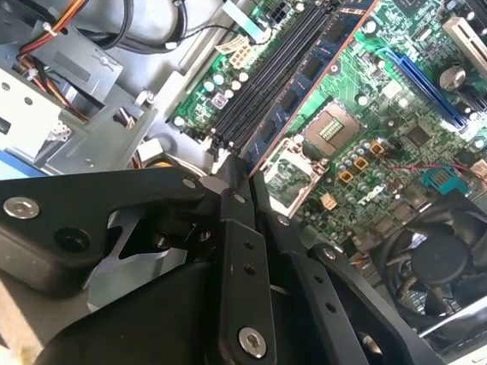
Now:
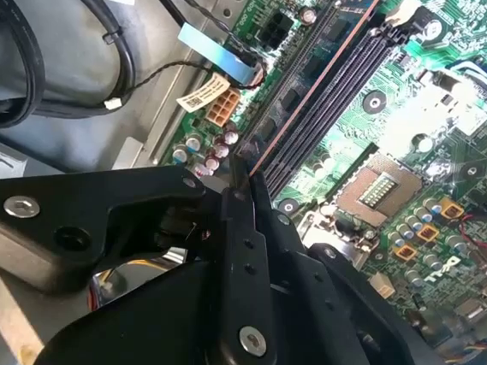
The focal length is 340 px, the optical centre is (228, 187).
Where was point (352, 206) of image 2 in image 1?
[314, 138]
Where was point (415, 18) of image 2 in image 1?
[361, 18]
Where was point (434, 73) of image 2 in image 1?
[370, 54]
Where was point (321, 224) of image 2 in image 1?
[293, 148]
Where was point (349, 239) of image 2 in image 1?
[310, 162]
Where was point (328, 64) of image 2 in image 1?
[308, 38]
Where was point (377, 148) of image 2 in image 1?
[332, 99]
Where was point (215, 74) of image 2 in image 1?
[239, 35]
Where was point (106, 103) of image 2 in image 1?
[166, 44]
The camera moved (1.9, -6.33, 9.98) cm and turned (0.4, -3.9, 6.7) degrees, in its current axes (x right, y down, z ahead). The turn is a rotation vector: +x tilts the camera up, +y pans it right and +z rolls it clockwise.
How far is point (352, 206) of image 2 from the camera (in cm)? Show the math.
Match in image 1: (314, 138)
Lens distortion: small
Corrected for the turn = (314, 138) rotated by (-0.4, 3.9, -6.7) degrees = (333, 128)
Disparity in y = 128 - 206 = -78 px
Pixels from centre = 128 - 187 = -59 px
Depth = (focal length * move down - pixels from centre * move ahead) / disparity = (340 * (-6.33) - (-59) * 9.98) / (-78) = (-2152.2 - (-588.82)) / (-78) = -1563.38 / (-78) = 20.0 cm
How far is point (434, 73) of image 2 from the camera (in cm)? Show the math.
Match in image 1: (370, 54)
Lens distortion: small
Corrected for the turn = (370, 54) rotated by (-0.4, 3.9, -6.7) degrees = (380, 35)
Disparity in x = 380 - 434 = -54 px
Pixels from centre = 380 - 228 = 152 px
Depth = (focal length * move right - pixels from centre * move ahead) / disparity = (340 * 1.9 - 152 * 9.98) / (-54) = (646 - 1516.96) / (-54) = -870.96 / (-54) = 16.1 cm
